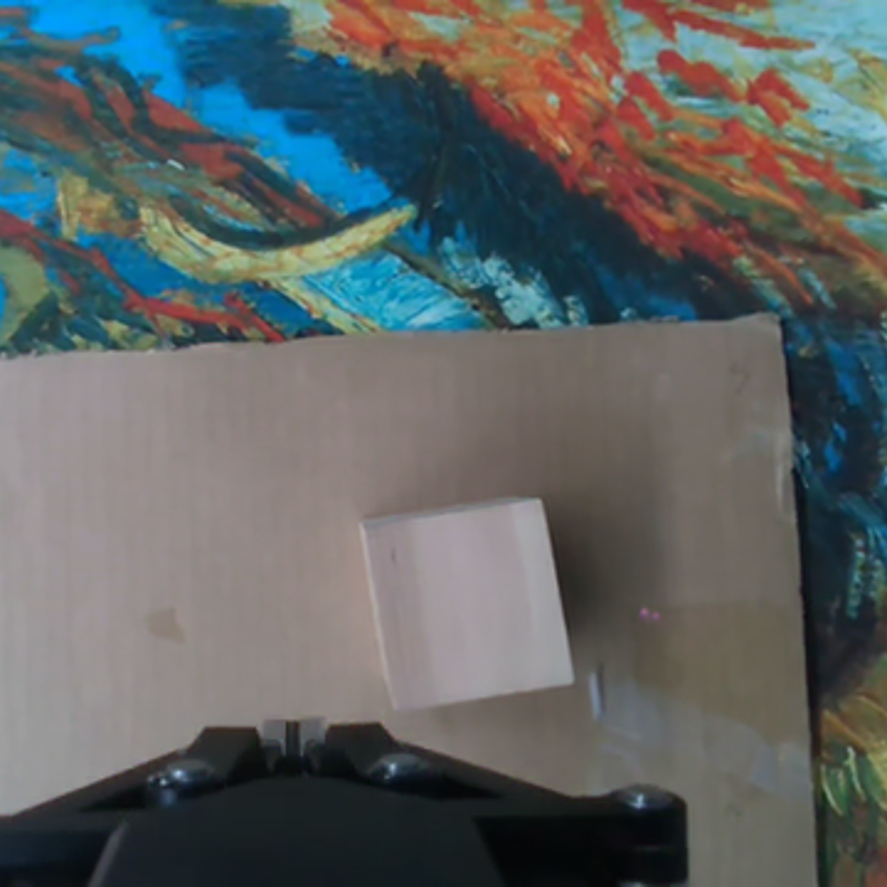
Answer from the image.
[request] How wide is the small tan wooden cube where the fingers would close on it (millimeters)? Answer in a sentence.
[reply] The physical width of the small tan wooden cube comes out to 60 mm.
